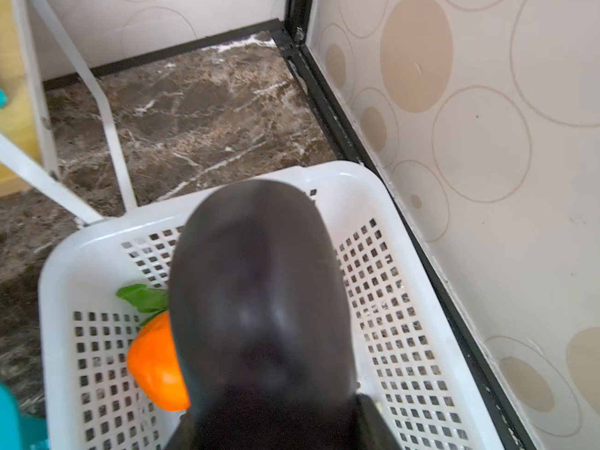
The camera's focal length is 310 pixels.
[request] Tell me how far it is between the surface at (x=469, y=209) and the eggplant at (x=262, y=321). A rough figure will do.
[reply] That's roughly 34 cm.
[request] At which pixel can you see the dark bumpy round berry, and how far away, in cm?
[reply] The camera can't see the dark bumpy round berry from here.
